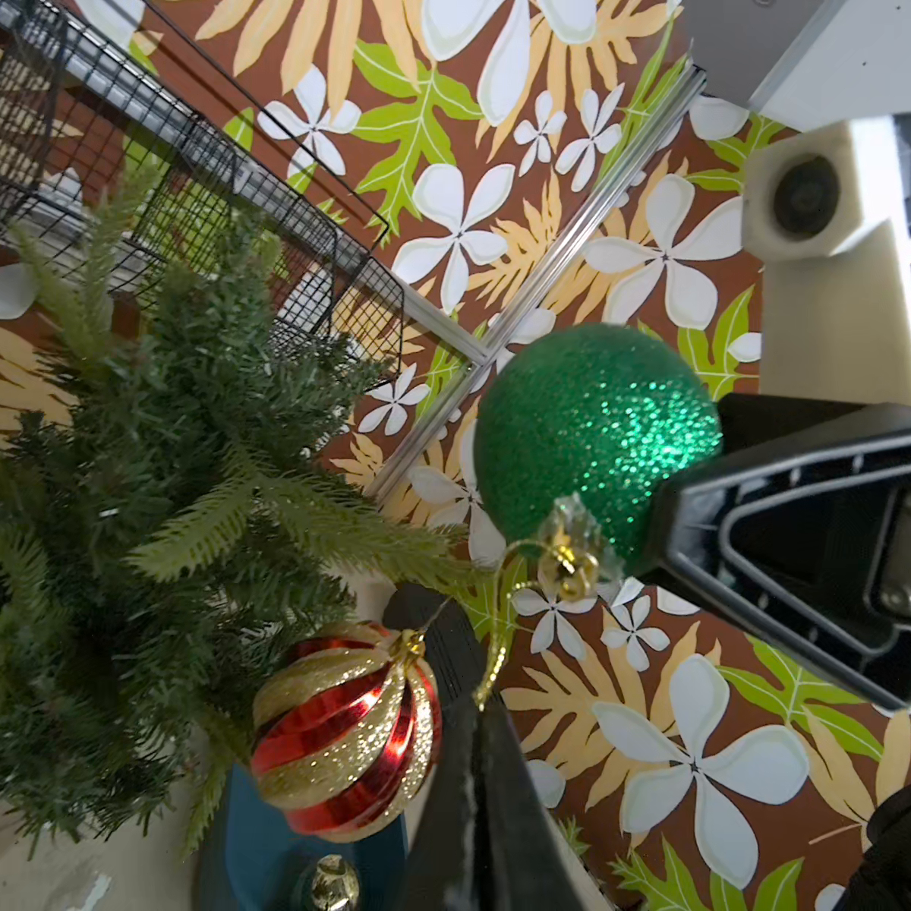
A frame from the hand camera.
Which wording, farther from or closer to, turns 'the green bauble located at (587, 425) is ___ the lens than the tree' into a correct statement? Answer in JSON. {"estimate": "closer to"}
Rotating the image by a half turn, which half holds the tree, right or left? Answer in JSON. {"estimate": "right"}
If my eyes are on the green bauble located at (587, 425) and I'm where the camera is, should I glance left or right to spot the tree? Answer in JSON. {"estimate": "left"}
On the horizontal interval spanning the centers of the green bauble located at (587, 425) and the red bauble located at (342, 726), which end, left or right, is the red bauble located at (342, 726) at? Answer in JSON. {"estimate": "left"}
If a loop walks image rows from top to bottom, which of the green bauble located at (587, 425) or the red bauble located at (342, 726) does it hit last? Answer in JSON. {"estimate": "the red bauble"}
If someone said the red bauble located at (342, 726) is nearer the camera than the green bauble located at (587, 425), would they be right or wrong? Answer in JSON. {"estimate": "wrong"}
